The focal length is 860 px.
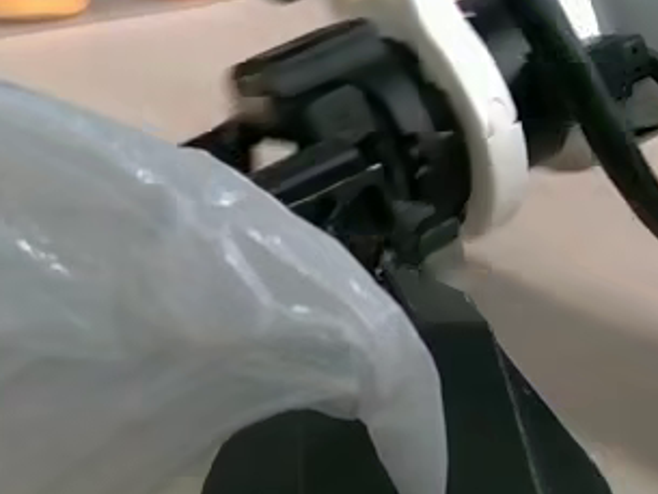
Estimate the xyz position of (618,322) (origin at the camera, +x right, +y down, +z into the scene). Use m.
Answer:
(0.093, 0.025, 0.282)

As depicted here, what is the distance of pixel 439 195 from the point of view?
195 millimetres

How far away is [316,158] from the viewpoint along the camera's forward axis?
169 millimetres

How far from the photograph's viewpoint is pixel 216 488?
65 mm

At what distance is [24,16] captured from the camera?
0.475 m

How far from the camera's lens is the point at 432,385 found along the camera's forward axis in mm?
67

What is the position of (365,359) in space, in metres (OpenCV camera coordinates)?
(0.003, 0.009, 0.067)

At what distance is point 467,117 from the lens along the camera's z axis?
180mm

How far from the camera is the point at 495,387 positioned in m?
0.069

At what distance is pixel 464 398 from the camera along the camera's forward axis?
68 mm

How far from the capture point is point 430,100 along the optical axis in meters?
0.188
